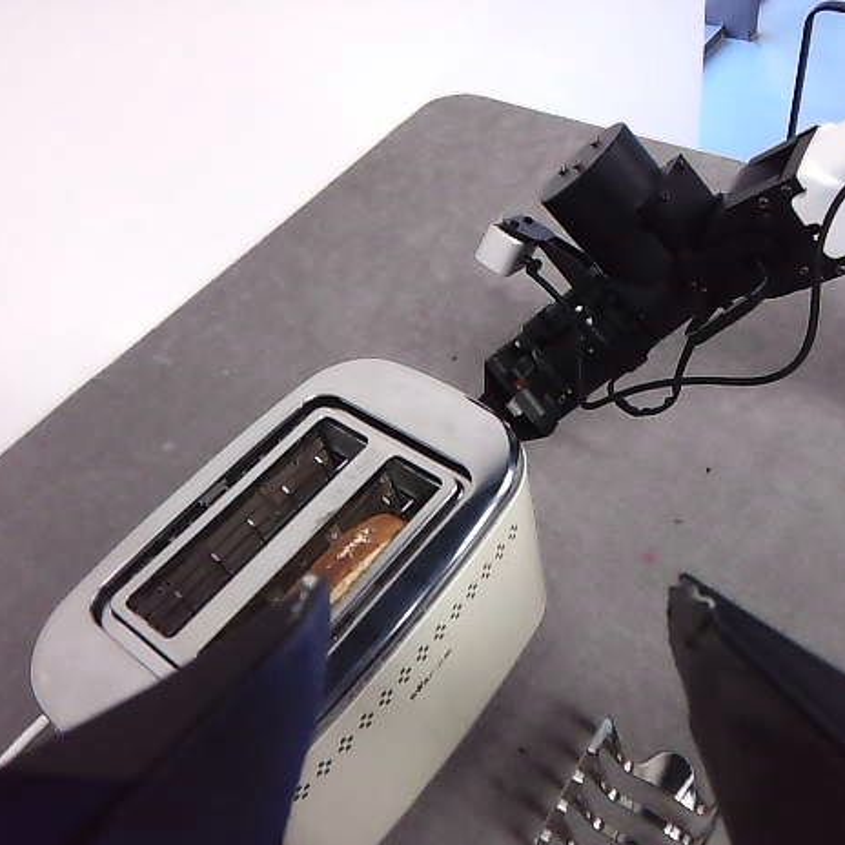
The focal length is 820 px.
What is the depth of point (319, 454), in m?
0.466
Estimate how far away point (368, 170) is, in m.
0.941
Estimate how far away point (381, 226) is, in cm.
87.1
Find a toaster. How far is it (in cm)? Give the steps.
Location: (381, 468)
Edge pixels: (173, 493), (472, 722)
Span in pixels = sqrt((472 - 173)**2 + (722 - 493)**2) = 377 px
Actual span ~ 21.7 cm
Distance = focal length * actual span / span in pixels = 820 * 21.7 / 377 = 47.2 cm
